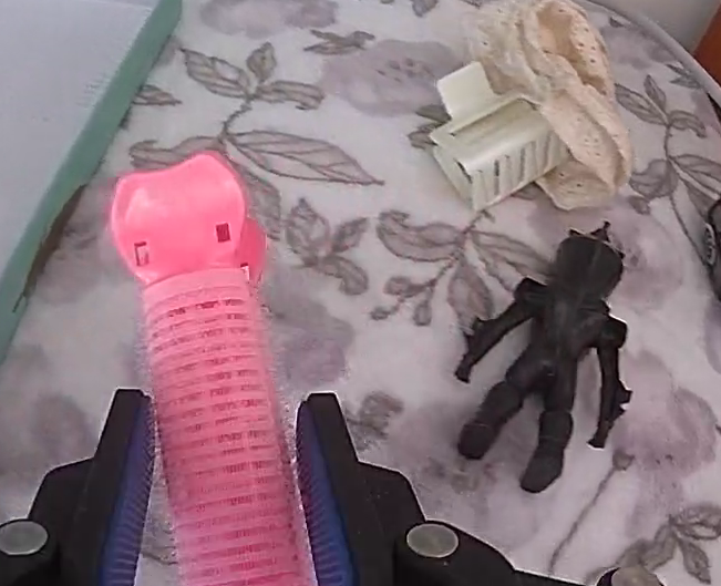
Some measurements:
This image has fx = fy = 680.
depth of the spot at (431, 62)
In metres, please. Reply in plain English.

The camera is 0.324 m from the spot at (431, 62).

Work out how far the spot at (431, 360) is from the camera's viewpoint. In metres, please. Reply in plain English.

Its depth is about 0.230 m.

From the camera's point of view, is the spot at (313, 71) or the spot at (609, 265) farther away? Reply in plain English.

The spot at (313, 71) is further away.

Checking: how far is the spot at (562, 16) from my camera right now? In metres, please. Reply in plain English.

The camera is 0.250 m from the spot at (562, 16).

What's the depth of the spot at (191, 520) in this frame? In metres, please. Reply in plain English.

It's 0.107 m away.

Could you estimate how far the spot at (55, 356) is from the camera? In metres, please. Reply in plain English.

The camera is 0.201 m from the spot at (55, 356).

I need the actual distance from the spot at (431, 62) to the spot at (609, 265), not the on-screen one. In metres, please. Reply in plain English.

Approximately 0.144 m.

